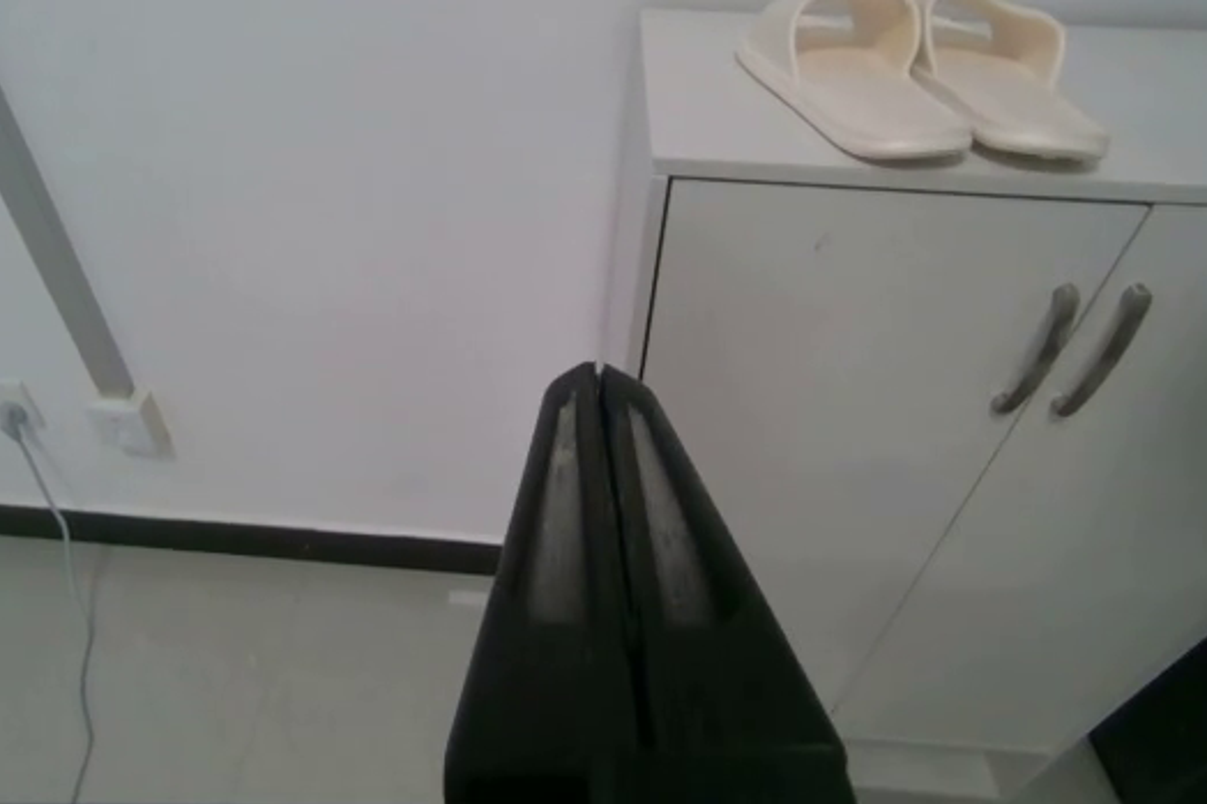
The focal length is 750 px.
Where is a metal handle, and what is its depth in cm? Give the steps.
Position in the image: (1134, 302)
Endpoints: (1063, 415), (1146, 288)
Span in the image = √((1146 − 1063)² + (415 − 288)²) = 152 px
True span ≈ 7.7 cm
Depth = focal length × true span / span in the image = 750 × 7.7 / 152 = 38.0 cm
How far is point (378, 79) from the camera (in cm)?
54.4
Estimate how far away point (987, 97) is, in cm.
32.3
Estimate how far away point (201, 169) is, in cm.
59.7
